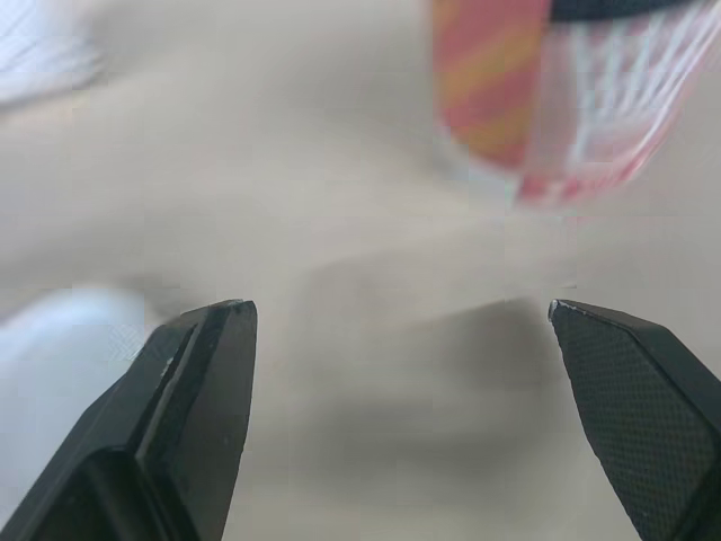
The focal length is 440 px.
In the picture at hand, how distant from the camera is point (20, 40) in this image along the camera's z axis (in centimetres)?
18.3

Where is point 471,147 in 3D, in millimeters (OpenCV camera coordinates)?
(28, -32, 110)

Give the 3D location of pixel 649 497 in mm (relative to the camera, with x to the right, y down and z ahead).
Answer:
(45, 35, 68)

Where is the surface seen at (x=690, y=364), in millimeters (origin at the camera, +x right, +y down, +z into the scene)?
(51, 14, 67)

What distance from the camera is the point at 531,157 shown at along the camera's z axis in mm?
105

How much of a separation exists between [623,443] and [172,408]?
0.235 ft

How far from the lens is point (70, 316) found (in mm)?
122

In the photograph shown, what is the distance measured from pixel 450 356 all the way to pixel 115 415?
0.231 feet

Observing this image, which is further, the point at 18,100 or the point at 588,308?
the point at 18,100

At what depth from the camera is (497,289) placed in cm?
10.9

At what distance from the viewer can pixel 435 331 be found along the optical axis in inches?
4.23

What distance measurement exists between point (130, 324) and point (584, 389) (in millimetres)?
109

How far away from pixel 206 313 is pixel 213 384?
0.046ft

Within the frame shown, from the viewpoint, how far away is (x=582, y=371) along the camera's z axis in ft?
0.28

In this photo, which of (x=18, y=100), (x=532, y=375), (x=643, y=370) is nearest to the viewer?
(x=643, y=370)

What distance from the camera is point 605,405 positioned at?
78 millimetres

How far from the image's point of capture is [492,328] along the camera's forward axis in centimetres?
10.5

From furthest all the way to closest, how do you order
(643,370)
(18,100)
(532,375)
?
(18,100) > (532,375) > (643,370)

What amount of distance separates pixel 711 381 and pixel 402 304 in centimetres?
6.3

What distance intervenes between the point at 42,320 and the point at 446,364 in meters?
0.11

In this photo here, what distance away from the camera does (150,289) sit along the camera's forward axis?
12.1 cm

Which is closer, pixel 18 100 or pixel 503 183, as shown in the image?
pixel 503 183

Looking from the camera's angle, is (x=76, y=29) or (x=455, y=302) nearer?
(x=455, y=302)
